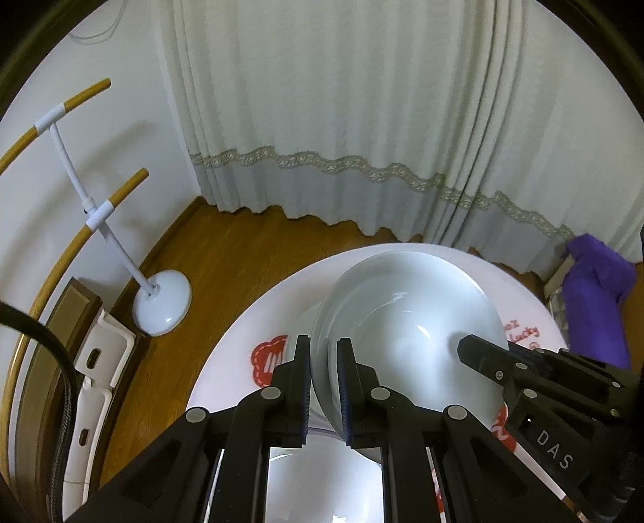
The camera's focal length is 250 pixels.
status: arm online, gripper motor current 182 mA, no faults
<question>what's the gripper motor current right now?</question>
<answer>182 mA</answer>
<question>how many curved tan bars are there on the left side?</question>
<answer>there are two curved tan bars.</answer>
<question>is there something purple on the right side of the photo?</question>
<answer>yes, there's a purple cloth-like thing on the right.</answer>
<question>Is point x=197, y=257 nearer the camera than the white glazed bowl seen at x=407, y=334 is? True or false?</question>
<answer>False.</answer>
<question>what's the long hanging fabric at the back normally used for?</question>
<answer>covering a window</answer>
